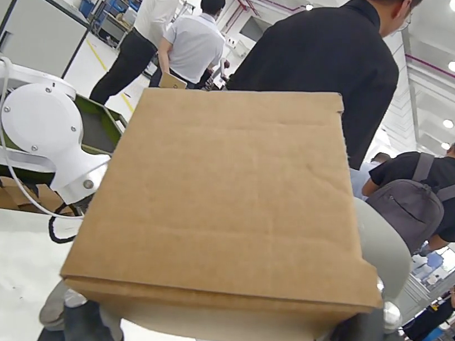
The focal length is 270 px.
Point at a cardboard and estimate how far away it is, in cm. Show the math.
Position in the image: (219, 228)
Edge pixels: (87, 212), (355, 220)
Size in pixels = sqrt((355 - 87)^2 + (220 - 212)^2) = 268 px
Actual size ≈ 8.1 cm
Distance = focal length * actual size / size in pixels = 270 * 8.1 / 268 = 8.2 cm
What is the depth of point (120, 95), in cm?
324.2
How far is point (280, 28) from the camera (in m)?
0.870
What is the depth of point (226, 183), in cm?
8.7
